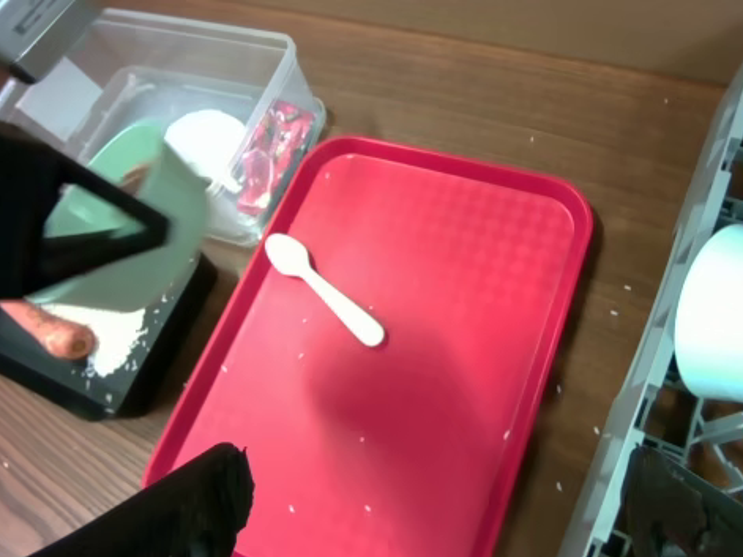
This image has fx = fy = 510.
Q1. i need the depth for the white spoon at (x=286, y=251)
A1. About 49.5 cm from the camera.

Q2. By how much, and which way, is the white spoon at (x=286, y=251) off to the side of the gripper?
A2. Around 14.5 cm left.

